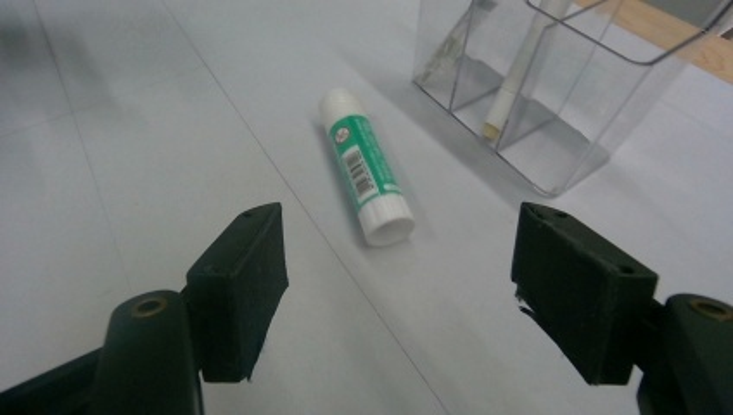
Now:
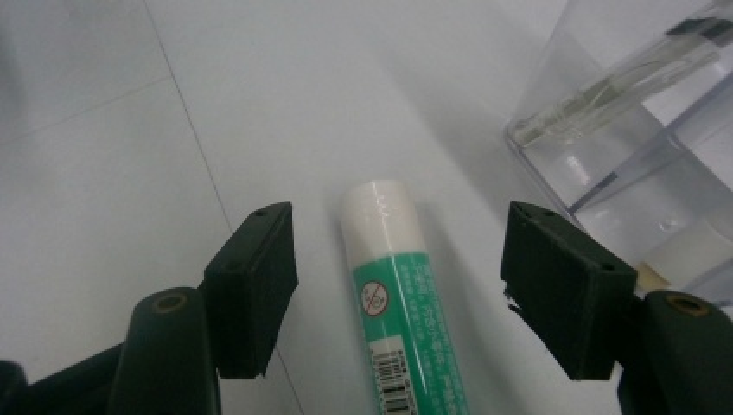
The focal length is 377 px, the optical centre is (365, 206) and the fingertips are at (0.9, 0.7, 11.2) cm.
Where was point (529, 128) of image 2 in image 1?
[423, 74]
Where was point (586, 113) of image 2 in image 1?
[445, 54]
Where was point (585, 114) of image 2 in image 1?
[444, 55]
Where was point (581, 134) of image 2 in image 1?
[445, 66]
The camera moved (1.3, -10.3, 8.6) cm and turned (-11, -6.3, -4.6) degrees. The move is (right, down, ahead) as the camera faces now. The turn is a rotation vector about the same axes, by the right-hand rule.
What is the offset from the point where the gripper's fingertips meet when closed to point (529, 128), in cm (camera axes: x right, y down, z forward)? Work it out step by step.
Match in image 1: (423, 74)
Lens distortion: small
Without the rotation = (423, 74) rotated by (11, 6.3, 4.6) degrees = (489, -11)
Parallax in y = -11 - 128 = -139 px
Pixels from centre = -11 - 206 = -217 px
Depth = (focal length * move down - pixels from centre * move ahead) / parallax = (377 * (-10.3) - (-217) * 8.6) / (-139) = (-3883.1 - (-1866.2)) / (-139) = -2016.9 / (-139) = 14.5 cm
Right of the camera = (x - centre x) * depth / focal length = (529 - 365) * 14.5 / 377 = 6.3 cm
Down from the camera = (y - centre y) * depth / focal length = (128 - 206) * 14.5 / 377 = -3.0 cm
Offset = (right, down, depth) - fingertips = (6.3, -3.0, 14.5) - (0.9, 0.7, 11.2) = (5.4, -3.7, 3.3) cm
If I closed now, would that point be between the fingertips? no
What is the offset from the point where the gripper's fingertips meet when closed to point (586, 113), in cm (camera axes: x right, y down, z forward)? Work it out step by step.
Match in image 1: (445, 54)
Lens distortion: small
Without the rotation = (445, 54) rotated by (11, 6.3, 4.6) degrees = (518, -36)
Parallax in y = -36 - 113 = -149 px
Pixels from centre = -36 - 206 = -242 px
Depth = (focal length * move down - pixels from centre * move ahead) / parallax = (377 * (-10.3) - (-242) * 8.6) / (-149) = (-3883.1 - (-2081.2)) / (-149) = -1801.9 / (-149) = 12.1 cm
Right of the camera = (x - centre x) * depth / focal length = (586 - 365) * 12.1 / 377 = 7.1 cm
Down from the camera = (y - centre y) * depth / focal length = (113 - 206) * 12.1 / 377 = -3.0 cm
Offset = (right, down, depth) - fingertips = (7.1, -3.0, 12.1) - (0.9, 0.7, 11.2) = (6.2, -3.7, 0.9) cm
If I closed now, would that point be between the fingertips? no
